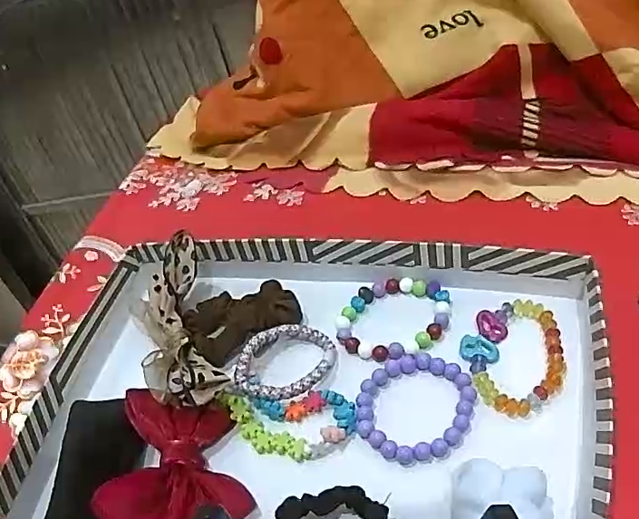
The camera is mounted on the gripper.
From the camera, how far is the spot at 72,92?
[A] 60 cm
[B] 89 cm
[B]

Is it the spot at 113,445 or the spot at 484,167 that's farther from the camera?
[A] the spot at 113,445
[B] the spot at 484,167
[B]

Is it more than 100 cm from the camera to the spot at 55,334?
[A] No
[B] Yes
[A]

